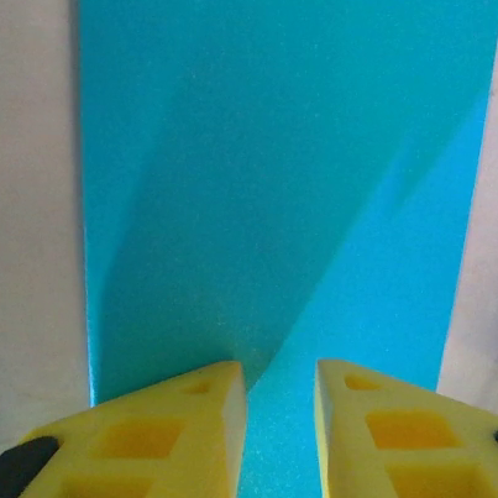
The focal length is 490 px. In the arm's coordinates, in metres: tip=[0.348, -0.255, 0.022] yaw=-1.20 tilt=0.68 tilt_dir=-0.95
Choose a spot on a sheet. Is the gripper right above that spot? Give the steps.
Sheet: at (278, 155)
Spot straight below the gripper: (260, 373)
Offset right in the image ≈ 0.004 m
Offset up in the image ≈ 0.044 m
Image right, in the arm's axes = (cos(yaw), sin(yaw)) = (cos(-1.20), sin(-1.20)) = (0.362, -0.932)
Image up, in the arm's axes = (-sin(yaw), cos(yaw)) = (0.932, 0.362)
Move = offset right * image right + offset up * image up = 0.004 * (0.362, -0.932) + 0.044 * (0.932, 0.362) = (0.042, 0.012) m
New position = tip + move = (0.348, -0.255) + (0.042, 0.012) = (0.390, -0.243) m
Distance to move = sqrt(0.042^2 + 0.012^2) = 0.044 m
Lined up (within 0.02 m)? 0.044 >= 0.02, so no
